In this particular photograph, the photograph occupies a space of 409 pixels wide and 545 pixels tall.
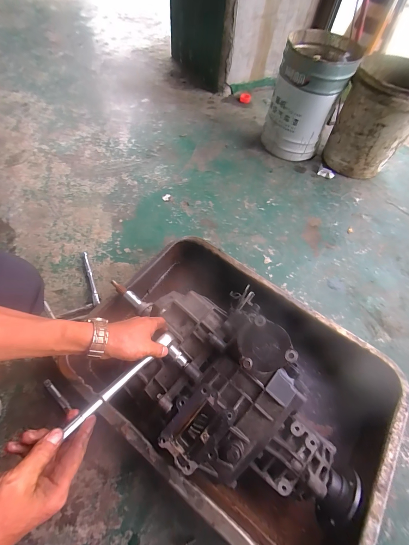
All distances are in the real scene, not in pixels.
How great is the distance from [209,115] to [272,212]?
62.4 centimetres

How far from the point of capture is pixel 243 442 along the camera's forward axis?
0.411m

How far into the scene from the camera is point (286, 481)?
40.9 cm

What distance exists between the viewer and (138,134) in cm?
105.3

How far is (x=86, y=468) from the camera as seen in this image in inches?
19.34

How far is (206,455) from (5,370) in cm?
49.0

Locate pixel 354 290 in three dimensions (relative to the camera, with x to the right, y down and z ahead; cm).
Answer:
(44.2, 5.4, 73.9)

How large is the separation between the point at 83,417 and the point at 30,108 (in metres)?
1.309

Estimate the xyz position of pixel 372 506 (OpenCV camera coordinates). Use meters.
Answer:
(0.275, 0.384, 0.411)

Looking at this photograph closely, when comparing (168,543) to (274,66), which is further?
(274,66)

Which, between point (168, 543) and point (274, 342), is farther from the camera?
point (168, 543)

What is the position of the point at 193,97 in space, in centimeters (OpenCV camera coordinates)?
(-5.2, -85.5, 121.9)

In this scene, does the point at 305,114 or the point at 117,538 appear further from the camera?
the point at 305,114

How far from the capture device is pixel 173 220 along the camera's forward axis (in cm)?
83.5

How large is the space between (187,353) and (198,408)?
3.65 inches

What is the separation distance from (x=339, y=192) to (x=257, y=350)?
32.60 inches

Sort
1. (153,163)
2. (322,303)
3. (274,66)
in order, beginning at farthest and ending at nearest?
(274,66) > (153,163) > (322,303)

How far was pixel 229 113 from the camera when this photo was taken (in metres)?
1.181

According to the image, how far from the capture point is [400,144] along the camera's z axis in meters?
0.876

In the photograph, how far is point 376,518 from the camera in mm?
401

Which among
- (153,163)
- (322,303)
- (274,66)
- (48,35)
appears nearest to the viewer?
(322,303)

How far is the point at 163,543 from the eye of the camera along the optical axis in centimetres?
44.6

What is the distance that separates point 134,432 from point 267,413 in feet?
0.771
